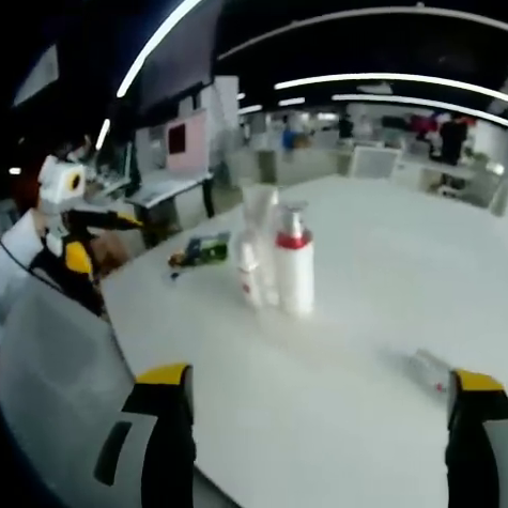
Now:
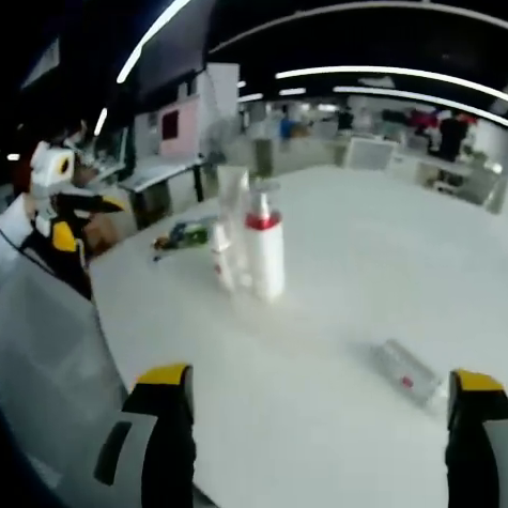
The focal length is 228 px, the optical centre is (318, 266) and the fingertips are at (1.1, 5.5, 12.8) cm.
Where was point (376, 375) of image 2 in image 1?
[409, 383]
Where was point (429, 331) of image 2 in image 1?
[452, 337]
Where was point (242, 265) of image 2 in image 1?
[269, 282]
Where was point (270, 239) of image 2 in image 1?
[301, 257]
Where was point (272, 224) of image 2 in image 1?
[304, 243]
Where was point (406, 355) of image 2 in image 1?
[437, 363]
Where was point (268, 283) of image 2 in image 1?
[298, 300]
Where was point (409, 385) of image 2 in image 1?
[441, 391]
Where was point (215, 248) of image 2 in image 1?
[243, 268]
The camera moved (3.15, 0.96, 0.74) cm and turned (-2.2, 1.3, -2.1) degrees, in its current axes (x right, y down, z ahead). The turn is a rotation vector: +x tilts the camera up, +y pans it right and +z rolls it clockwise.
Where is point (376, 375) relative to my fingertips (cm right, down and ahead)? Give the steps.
In image 1: (409, 383)
Lens distortion: too large to triangulate
Depth by eye ≈ 23.5 cm
Right of the camera ≈ 6.7 cm
Down from the camera ≈ 12.6 cm
From the fingertips = (right, down, depth) − fingertips = (6.7, 12.6, 23.5) − (1.1, 5.5, 12.8) = (5.6, 7.1, 10.7) cm
Would the fingertips close on that exact spot? no
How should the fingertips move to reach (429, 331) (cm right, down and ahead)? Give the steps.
In image 1: (452, 337)
Lens distortion: too large to triangulate
Depth by eye ≈ 28.8 cm
Right of the camera ≈ 15.8 cm
Down from the camera ≈ 9.2 cm
From the fingertips = (right, down, depth) − fingertips = (15.8, 9.2, 28.8) − (1.1, 5.5, 12.8) = (14.7, 3.7, 16.0) cm
Would the fingertips close on that exact spot? no
